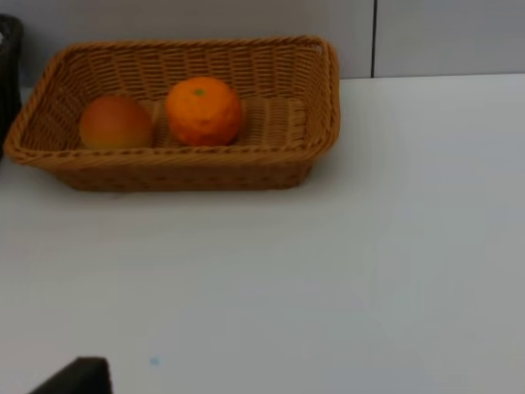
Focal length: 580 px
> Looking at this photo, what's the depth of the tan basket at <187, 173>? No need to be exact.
53 centimetres
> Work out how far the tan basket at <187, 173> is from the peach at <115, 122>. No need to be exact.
9 centimetres
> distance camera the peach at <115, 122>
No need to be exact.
55 centimetres
